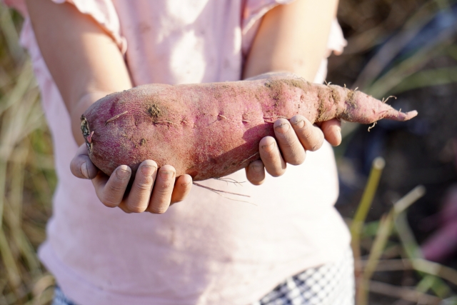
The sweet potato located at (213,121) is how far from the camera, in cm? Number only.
40

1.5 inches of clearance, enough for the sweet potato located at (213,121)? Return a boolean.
False

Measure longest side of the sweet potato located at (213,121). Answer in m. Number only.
0.22

